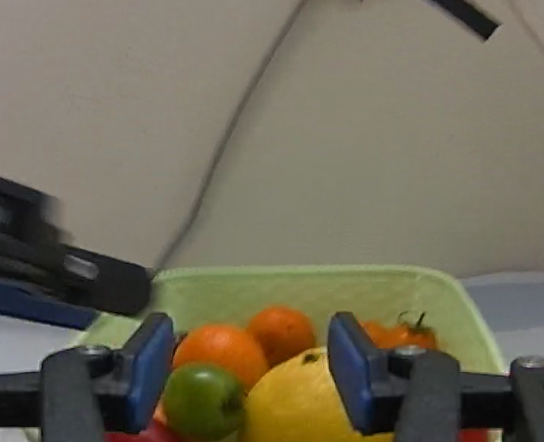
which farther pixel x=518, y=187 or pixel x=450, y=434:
pixel x=518, y=187
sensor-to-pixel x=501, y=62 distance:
389 mm
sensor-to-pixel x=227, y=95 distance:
403 mm
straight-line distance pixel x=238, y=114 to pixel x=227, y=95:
16 mm
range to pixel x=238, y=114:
406 mm
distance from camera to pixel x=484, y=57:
388 mm
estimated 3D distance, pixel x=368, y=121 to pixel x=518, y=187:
133 mm
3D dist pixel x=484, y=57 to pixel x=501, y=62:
15 mm
